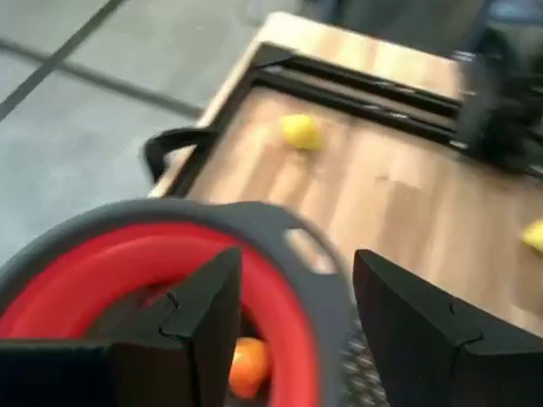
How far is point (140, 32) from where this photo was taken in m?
1.947

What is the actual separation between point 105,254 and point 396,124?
445 millimetres

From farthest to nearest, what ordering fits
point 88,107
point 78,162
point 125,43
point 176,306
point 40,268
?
point 125,43, point 88,107, point 78,162, point 40,268, point 176,306

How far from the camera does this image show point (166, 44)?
6.274 ft

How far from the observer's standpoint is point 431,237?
46.1 cm

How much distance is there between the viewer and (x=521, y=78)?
1.430 ft

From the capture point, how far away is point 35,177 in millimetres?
1490

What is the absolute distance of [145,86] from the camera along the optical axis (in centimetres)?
175.6

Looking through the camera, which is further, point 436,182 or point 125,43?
point 125,43

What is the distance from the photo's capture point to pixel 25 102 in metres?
1.690

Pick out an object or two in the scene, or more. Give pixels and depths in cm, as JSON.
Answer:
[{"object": "small orange fruit", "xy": [246, 365], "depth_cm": 23.9}]

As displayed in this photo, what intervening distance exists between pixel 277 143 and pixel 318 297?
35.1 centimetres

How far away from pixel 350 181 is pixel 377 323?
422mm

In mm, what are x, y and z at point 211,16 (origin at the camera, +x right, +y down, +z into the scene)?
(-329, -1019, 2026)

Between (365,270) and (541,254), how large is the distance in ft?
1.560

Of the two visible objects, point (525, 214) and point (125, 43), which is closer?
point (525, 214)

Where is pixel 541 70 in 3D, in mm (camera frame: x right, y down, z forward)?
(300, -148, 414)

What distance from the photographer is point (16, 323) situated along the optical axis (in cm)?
20.7
